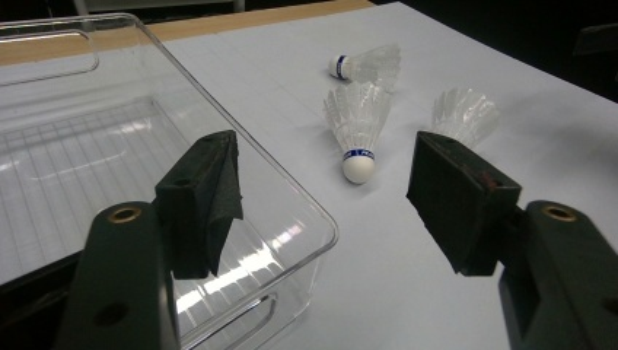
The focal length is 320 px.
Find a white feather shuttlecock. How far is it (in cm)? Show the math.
Location: (467, 114)
Edge pixels: (434, 103), (495, 129)
Apparent size = √((495 - 434)² + (129 - 103)²) = 66 px
Actual size ≈ 5.8 cm
Depth = focal length × actual size / apparent size = 320 × 5.8 / 66 = 28.1 cm
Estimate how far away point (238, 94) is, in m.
0.332
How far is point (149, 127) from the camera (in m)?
0.275
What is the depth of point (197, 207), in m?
0.074
